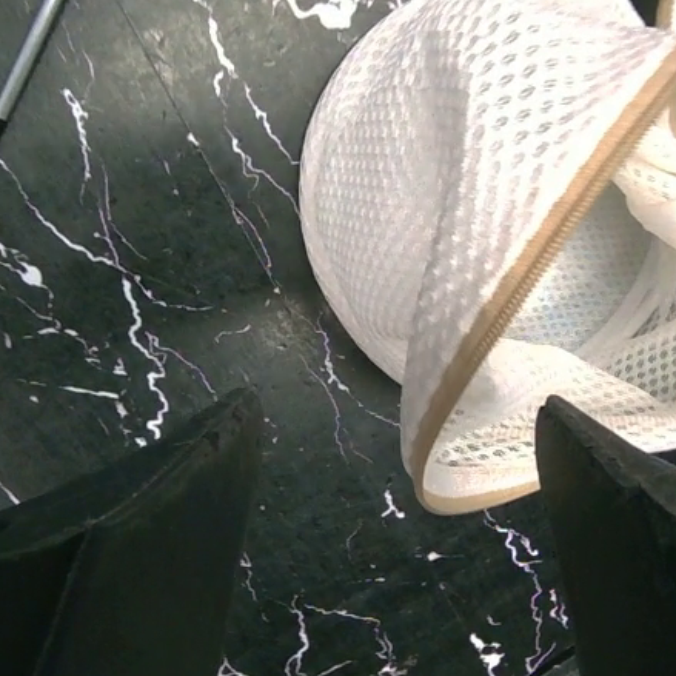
Follow the gripper's pointing line: does it get within 3 centimeters of the laundry bag at pixel (535, 225)?
No.

How far does the hand have to reach forward to get level with the laundry bag at pixel (535, 225)?
Something like 1.3 centimeters.

